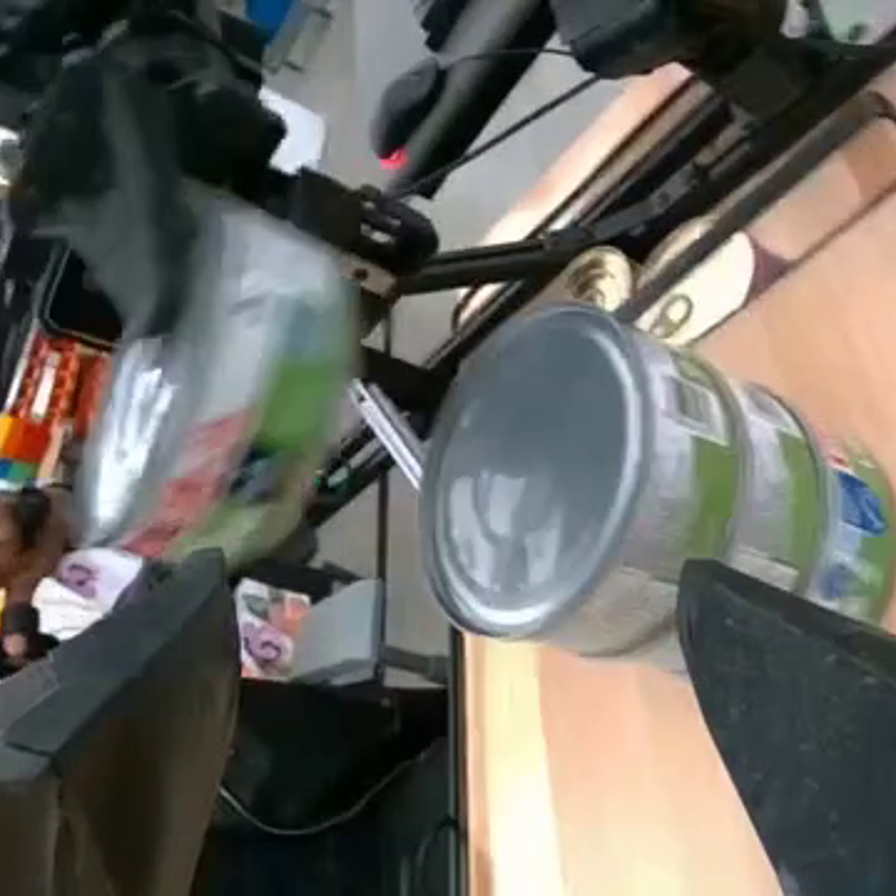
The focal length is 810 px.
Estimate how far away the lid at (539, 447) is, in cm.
19.5
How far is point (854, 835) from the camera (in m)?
0.075
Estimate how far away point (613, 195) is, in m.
0.549
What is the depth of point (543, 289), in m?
0.605
